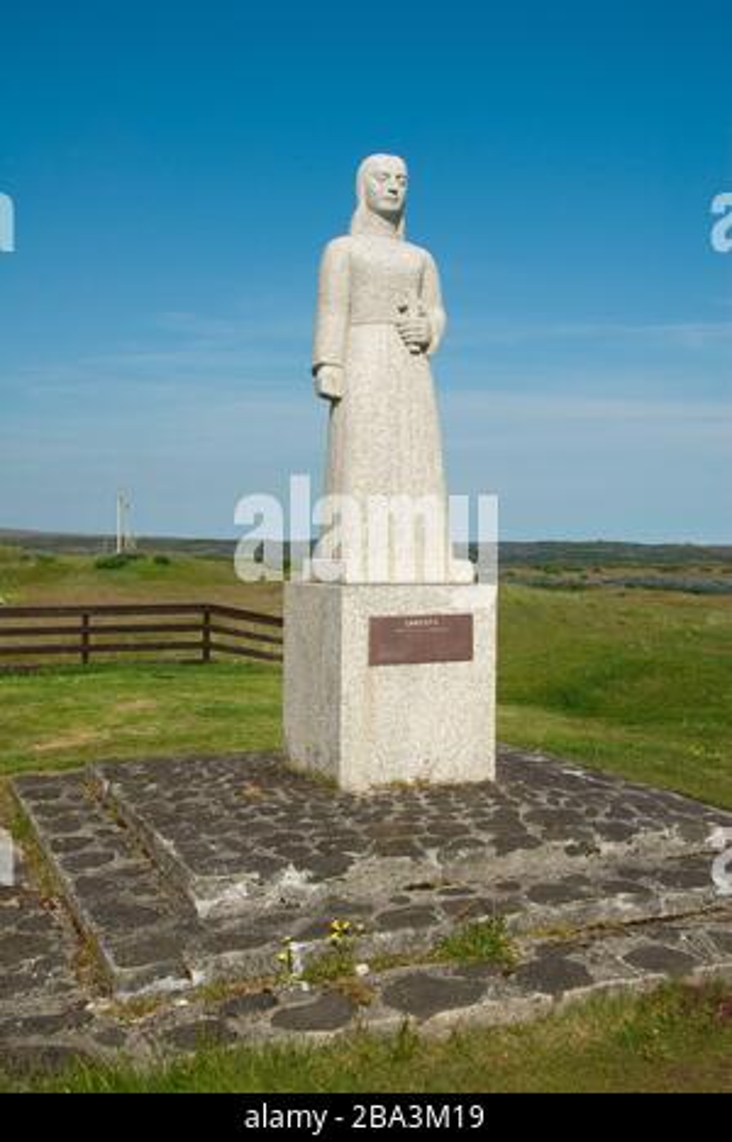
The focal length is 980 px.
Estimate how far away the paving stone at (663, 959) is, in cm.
528.3
